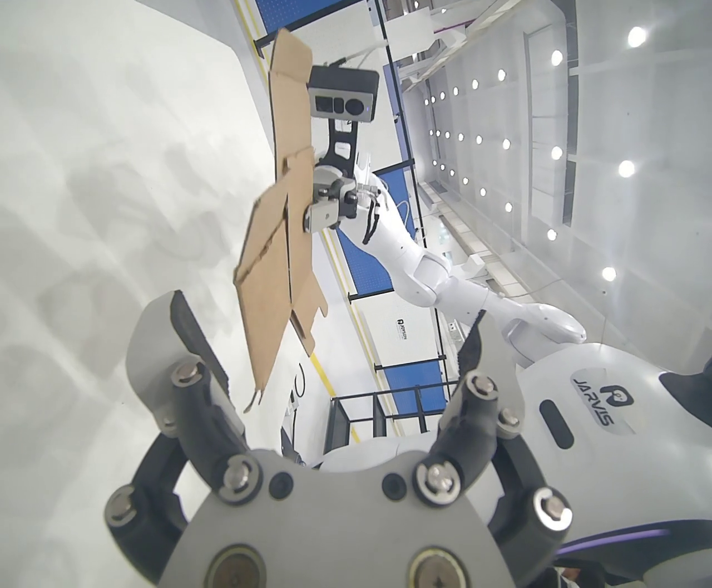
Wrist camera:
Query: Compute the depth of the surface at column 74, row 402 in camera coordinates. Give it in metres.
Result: 0.173 metres
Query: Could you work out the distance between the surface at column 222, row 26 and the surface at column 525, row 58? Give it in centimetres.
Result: 438.9 centimetres
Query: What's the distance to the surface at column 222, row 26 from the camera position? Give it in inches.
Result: 70.2 inches
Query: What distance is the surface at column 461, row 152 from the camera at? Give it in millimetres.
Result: 5951 millimetres
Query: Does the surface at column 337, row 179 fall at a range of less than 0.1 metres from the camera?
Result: no
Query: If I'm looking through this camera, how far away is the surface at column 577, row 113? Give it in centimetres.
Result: 321.2 centimetres
